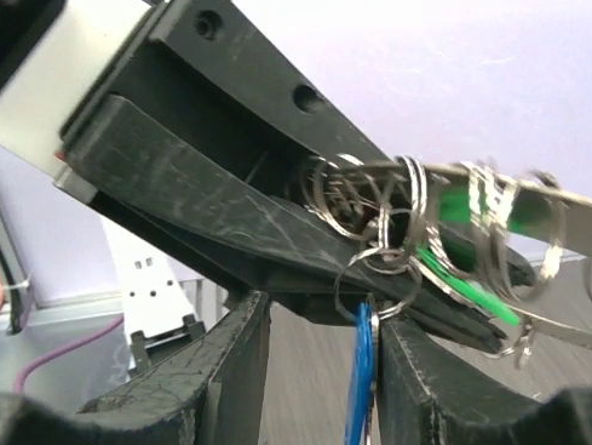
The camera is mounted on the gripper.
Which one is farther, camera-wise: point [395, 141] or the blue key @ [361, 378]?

The more distant is point [395, 141].

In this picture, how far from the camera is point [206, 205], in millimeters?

139 mm, roughly.

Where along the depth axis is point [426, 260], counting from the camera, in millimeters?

Roughly 132 mm.

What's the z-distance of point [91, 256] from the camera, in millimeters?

Depth: 783 mm.

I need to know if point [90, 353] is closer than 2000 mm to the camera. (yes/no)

yes

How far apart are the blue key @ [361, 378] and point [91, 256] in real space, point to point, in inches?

I'd say 28.7 in.

